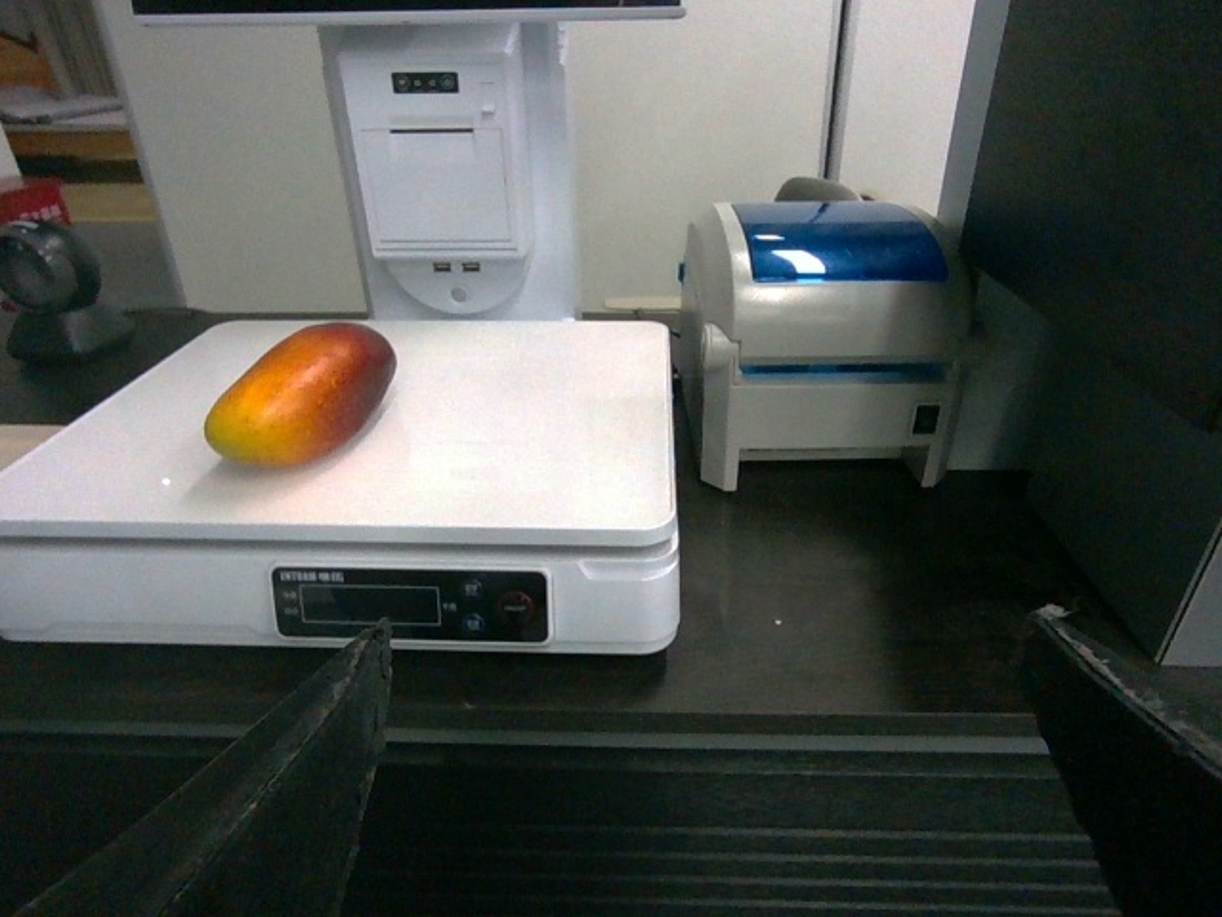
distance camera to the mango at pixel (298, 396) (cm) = 37.6
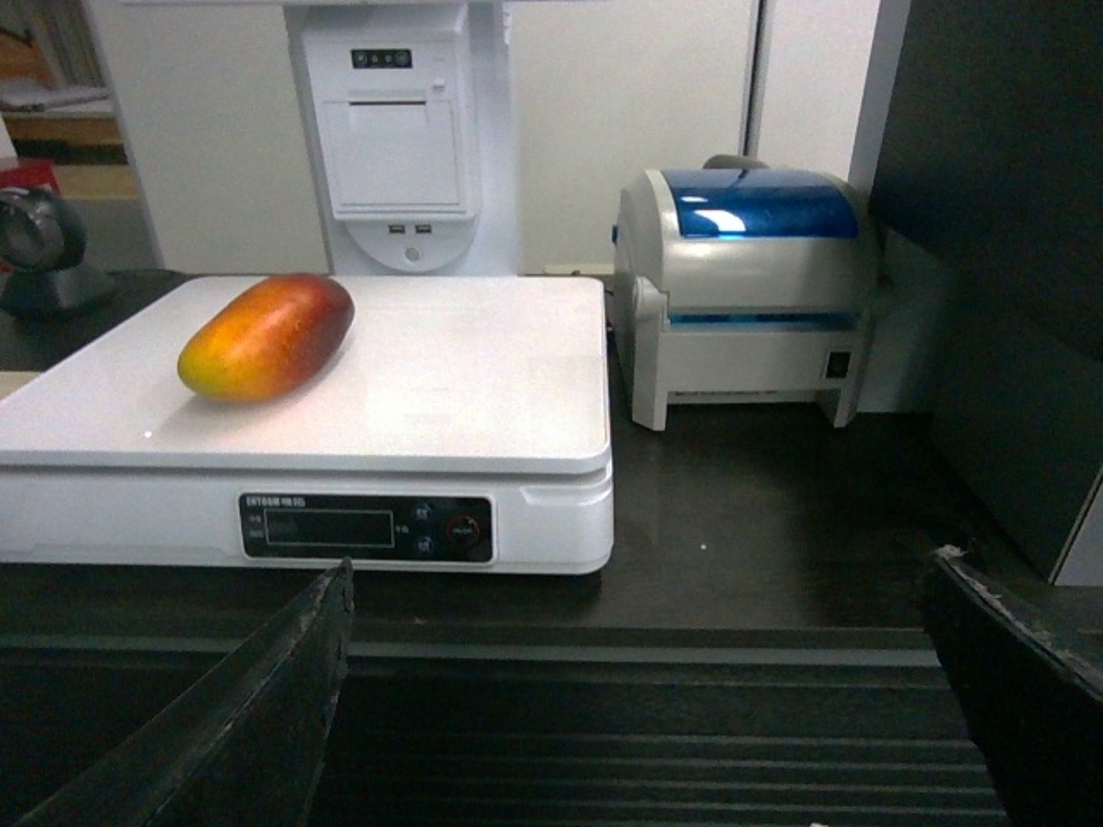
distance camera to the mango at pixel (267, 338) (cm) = 37.2
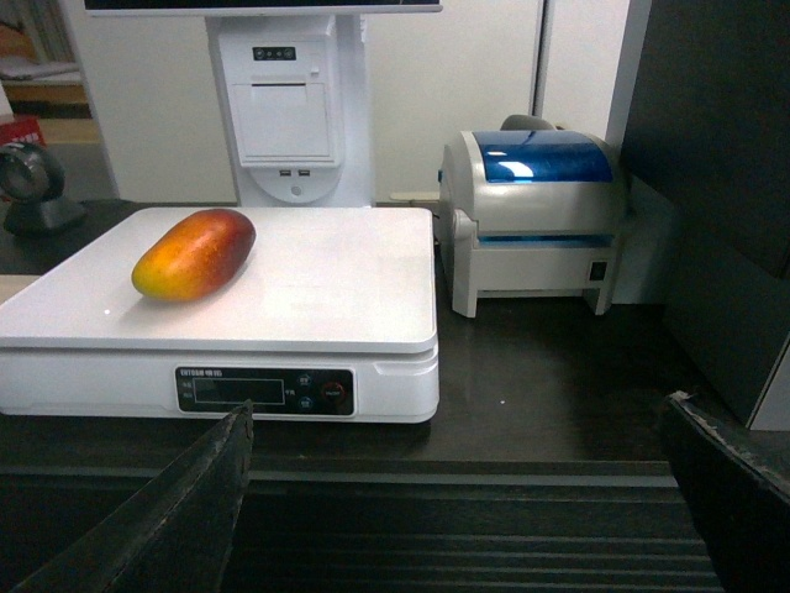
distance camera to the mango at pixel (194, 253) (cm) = 37.7
